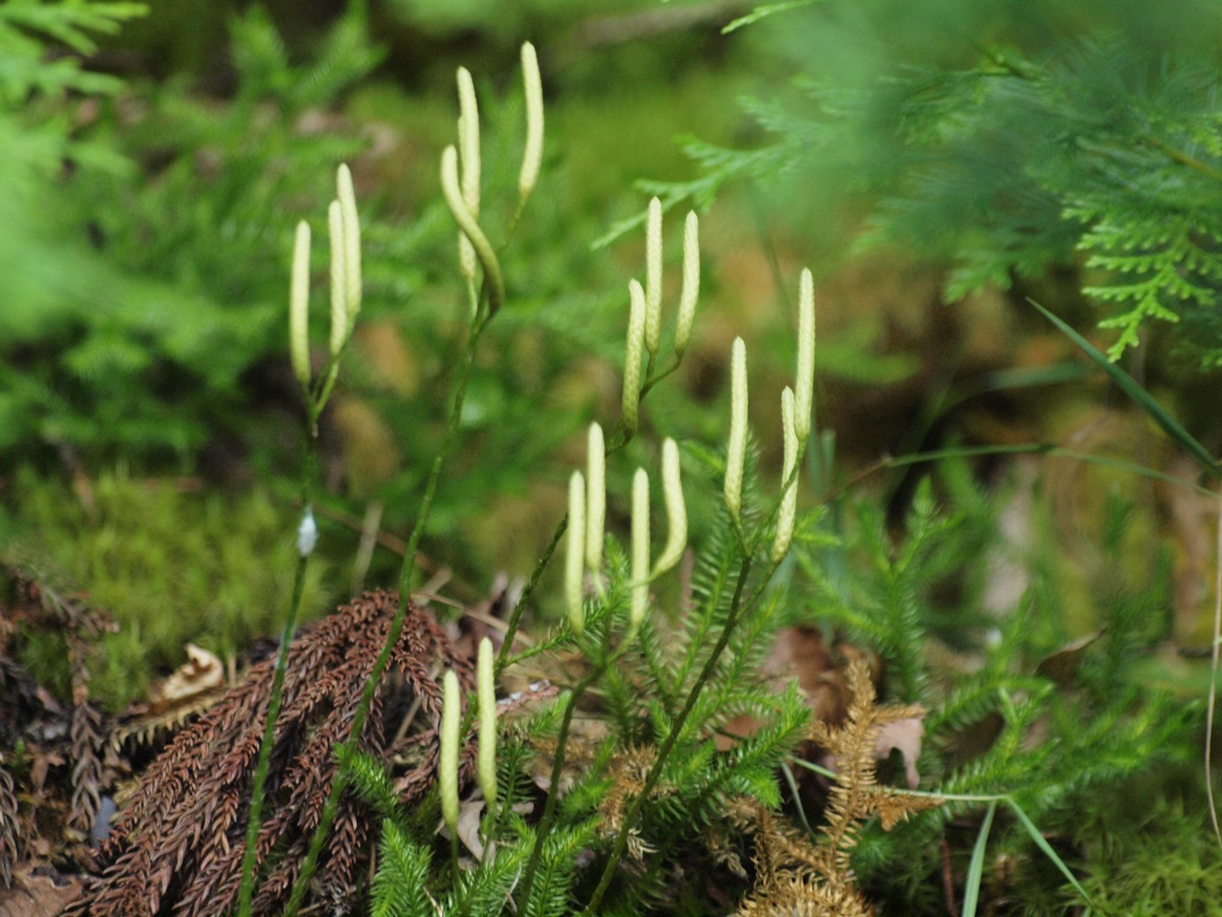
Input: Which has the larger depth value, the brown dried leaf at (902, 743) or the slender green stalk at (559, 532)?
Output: brown dried leaf
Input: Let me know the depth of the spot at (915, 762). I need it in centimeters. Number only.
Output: 37.7
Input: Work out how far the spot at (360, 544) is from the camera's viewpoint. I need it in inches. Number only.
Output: 19.0
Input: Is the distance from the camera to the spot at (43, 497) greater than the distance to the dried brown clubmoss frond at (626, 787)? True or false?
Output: true
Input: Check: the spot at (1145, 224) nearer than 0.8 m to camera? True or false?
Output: true
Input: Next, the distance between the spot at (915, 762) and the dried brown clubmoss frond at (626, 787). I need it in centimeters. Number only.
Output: 8.5
